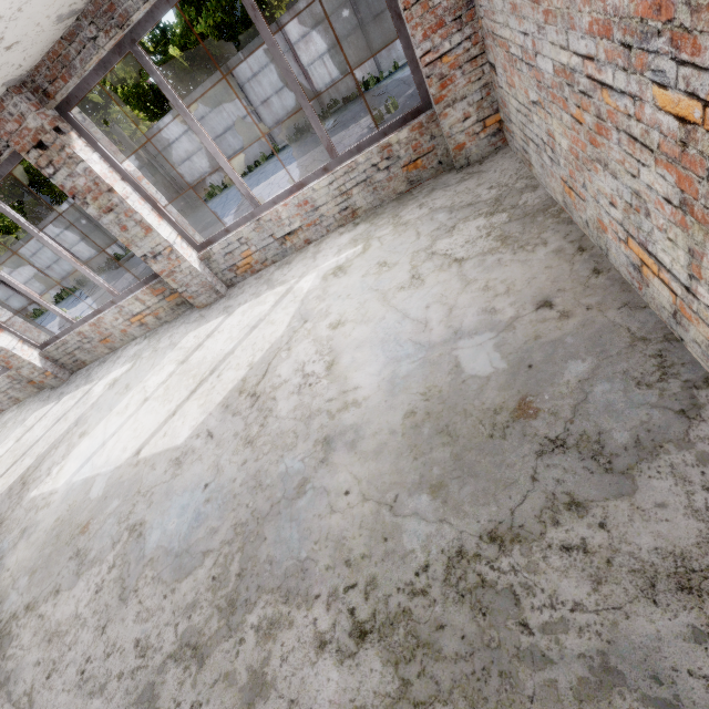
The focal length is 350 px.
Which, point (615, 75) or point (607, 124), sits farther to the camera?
point (607, 124)

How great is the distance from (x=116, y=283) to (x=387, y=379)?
19.6 m

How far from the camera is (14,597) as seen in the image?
3668 mm

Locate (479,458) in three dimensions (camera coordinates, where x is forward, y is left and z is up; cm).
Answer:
(212, -75, -62)

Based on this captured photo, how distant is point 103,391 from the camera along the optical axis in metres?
6.00

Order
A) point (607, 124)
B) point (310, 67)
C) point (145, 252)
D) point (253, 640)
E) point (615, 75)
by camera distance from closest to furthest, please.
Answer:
point (615, 75) < point (607, 124) < point (253, 640) < point (145, 252) < point (310, 67)

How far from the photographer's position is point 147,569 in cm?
295

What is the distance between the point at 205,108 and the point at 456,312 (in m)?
19.1

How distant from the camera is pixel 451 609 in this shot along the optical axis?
1.74 meters

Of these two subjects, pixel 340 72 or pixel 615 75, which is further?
pixel 340 72

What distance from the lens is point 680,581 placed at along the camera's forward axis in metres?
1.42

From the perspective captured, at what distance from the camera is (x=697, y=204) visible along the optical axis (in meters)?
1.42

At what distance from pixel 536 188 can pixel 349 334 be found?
228cm

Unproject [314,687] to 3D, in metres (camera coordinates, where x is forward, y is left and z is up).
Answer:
(1.84, 0.21, -1.73)

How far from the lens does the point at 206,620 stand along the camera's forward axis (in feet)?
7.82

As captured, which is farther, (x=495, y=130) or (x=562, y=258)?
(x=495, y=130)

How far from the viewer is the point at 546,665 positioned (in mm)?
1468

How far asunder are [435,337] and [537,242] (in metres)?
1.18

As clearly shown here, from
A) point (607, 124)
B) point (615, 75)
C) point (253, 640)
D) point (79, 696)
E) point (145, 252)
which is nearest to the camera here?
point (615, 75)

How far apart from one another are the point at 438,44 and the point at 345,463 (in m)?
4.10

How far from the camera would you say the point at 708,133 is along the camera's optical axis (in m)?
1.23

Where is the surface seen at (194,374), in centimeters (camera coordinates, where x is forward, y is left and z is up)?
(467, 211, -27)

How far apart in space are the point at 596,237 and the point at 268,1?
66.4ft
